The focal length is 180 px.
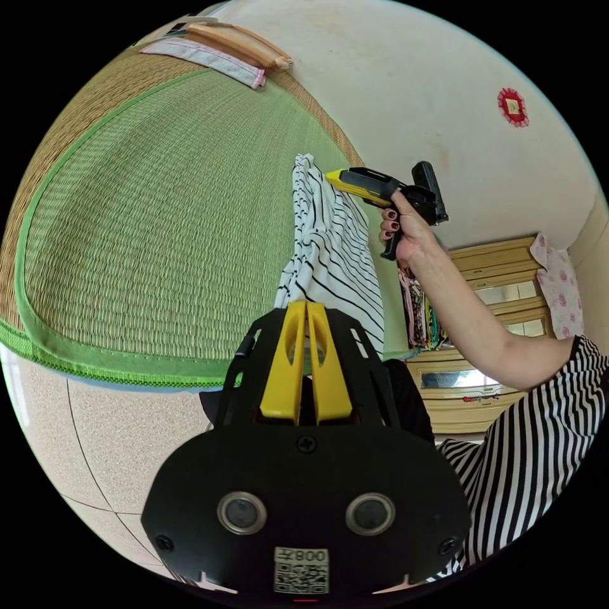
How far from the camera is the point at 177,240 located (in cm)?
18.8

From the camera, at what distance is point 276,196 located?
36.2 centimetres

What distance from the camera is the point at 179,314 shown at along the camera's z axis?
0.602 ft

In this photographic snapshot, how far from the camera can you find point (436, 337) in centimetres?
127.9

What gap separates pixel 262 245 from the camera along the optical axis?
309mm

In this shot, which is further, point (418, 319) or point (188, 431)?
point (418, 319)

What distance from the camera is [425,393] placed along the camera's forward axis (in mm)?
2132

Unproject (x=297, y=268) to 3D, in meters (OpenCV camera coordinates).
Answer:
(-0.017, -0.074, 0.325)

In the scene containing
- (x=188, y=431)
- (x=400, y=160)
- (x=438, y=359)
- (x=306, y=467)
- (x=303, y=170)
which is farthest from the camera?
(x=438, y=359)

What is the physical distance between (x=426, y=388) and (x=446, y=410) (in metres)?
0.472

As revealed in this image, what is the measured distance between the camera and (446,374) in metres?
2.010

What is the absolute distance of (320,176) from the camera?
45.3 cm

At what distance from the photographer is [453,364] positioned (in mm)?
1933

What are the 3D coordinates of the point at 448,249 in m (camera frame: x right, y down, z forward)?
(2.191, -0.920, 2.175)

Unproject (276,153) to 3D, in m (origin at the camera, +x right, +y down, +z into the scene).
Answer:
(-0.084, -0.433, 0.385)

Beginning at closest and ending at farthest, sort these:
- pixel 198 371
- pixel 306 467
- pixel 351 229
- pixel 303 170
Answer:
pixel 306 467, pixel 198 371, pixel 303 170, pixel 351 229

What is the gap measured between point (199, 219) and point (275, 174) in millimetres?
270

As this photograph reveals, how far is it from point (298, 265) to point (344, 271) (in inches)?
5.92

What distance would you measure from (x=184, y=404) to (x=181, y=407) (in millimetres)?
29

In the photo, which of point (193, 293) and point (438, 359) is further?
point (438, 359)

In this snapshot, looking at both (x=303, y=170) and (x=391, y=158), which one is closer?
(x=303, y=170)

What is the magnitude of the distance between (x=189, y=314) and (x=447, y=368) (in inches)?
113.79

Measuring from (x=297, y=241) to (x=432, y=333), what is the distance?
1.449 metres
